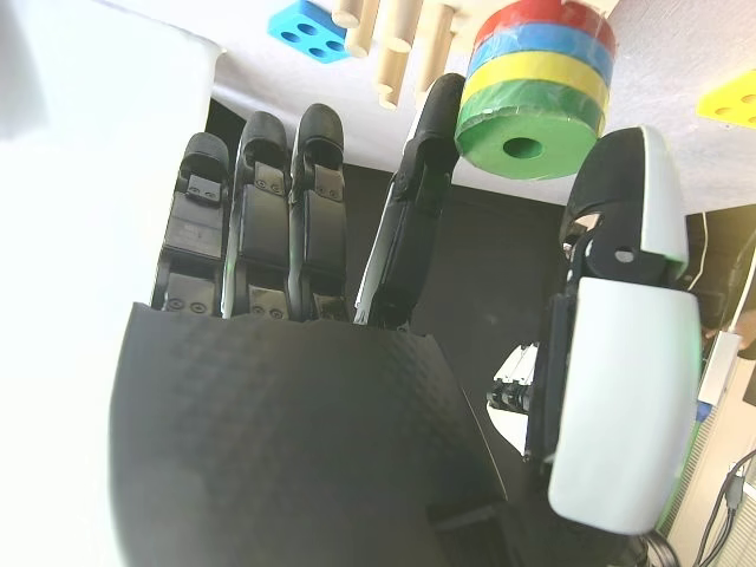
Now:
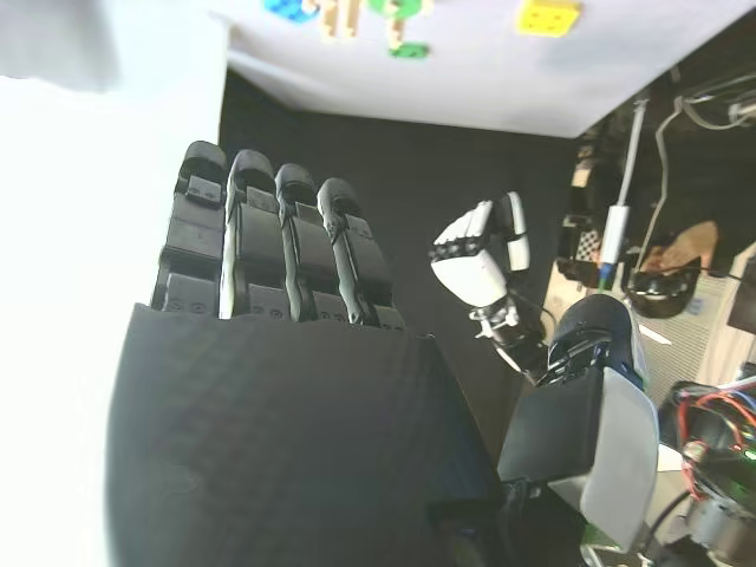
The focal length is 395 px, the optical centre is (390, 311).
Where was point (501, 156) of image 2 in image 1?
[545, 225]
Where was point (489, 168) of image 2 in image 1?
[530, 238]
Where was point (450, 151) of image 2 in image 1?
[486, 216]
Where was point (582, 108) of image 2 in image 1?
[692, 201]
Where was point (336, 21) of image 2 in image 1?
[401, 77]
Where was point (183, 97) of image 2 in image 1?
[136, 153]
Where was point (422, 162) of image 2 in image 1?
[452, 227]
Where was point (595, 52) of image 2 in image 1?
out of view
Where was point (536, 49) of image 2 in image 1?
[693, 137]
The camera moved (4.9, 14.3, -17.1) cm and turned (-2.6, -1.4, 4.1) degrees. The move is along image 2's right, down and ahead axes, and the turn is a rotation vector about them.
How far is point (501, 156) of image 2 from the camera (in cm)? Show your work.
Match in image 1: (545, 225)
Lens distortion: small
Without the rotation = (545, 225) rotated by (2.6, 1.4, -4.1) degrees = (551, 194)
Parallax in x = 551 - 501 = 50 px
Pixels from centre = 551 - 390 = 161 px
Depth = (focal length * move right - pixels from centre * move ahead) / parallax = (395 * 4.9 - 161 * (-17.1)) / 50 = (1935.5 - (-2753.1)) / 50 = 4688.6 / 50 = 93.8 cm
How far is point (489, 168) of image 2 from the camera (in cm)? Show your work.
Match in image 1: (530, 238)
Lens distortion: small
Without the rotation = (530, 238) rotated by (2.6, 1.4, -4.1) degrees = (536, 208)
Parallax in x = 536 - 489 = 47 px
Pixels from centre = 536 - 390 = 146 px
Depth = (focal length * move right - pixels from centre * move ahead) / parallax = (395 * 4.9 - 146 * (-17.1)) / 47 = (1935.5 - (-2496.6)) / 47 = 4432.1 / 47 = 94.3 cm
